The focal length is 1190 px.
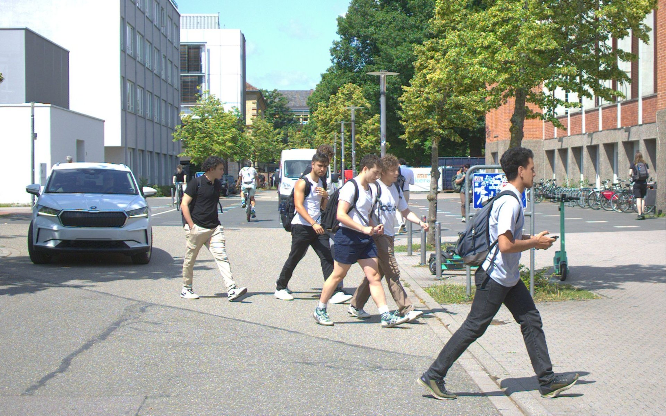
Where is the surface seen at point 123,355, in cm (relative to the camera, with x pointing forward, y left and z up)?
(1016, 177, -129)

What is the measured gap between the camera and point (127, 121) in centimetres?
7212

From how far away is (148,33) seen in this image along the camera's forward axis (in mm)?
78672

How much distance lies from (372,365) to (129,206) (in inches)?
379

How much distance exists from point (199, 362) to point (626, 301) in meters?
6.43

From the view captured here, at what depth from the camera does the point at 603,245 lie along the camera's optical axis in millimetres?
24520

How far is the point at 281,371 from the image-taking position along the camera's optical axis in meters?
9.47

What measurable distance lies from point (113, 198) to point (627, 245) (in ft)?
35.7

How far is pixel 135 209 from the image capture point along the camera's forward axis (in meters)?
18.6

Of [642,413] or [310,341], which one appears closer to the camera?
[642,413]

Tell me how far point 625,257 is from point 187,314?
1077cm

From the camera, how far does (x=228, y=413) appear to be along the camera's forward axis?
7.77m

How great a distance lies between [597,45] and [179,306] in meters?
6.49

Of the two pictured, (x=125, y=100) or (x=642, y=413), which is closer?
(x=642, y=413)

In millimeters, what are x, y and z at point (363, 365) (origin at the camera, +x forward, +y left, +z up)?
(9790, -271, -1327)

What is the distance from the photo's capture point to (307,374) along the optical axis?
368 inches

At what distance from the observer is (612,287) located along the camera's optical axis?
16145mm

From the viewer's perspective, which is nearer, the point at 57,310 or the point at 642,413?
the point at 642,413

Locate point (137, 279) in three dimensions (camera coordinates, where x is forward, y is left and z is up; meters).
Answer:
(17.19, 2.79, -1.09)

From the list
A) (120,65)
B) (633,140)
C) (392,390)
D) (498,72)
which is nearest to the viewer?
(392,390)

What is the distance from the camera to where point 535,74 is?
13.3 m

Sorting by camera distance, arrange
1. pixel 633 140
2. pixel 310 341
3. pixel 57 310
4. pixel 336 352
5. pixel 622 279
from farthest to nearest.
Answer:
pixel 633 140 > pixel 622 279 > pixel 57 310 > pixel 310 341 > pixel 336 352

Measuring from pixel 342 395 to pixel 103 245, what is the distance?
35.0 ft
